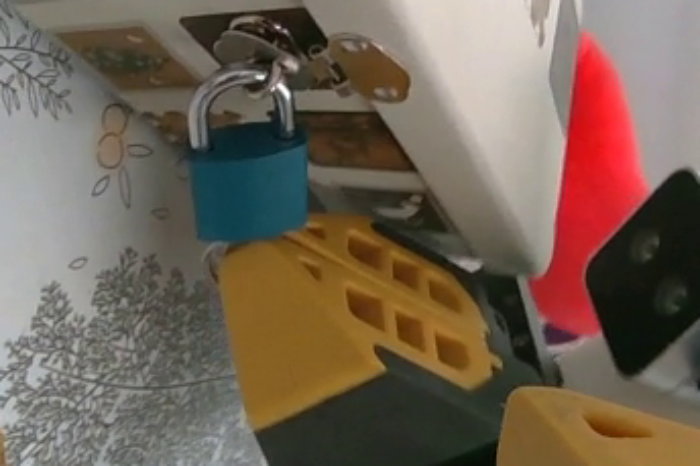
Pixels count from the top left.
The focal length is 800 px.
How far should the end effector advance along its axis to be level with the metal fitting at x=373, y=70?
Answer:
~7.6 centimetres
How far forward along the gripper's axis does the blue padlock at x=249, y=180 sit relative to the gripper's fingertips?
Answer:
~7.6 centimetres
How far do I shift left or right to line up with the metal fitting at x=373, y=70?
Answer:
2.4 centimetres right
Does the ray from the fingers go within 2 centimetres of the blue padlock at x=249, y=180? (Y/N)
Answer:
Y
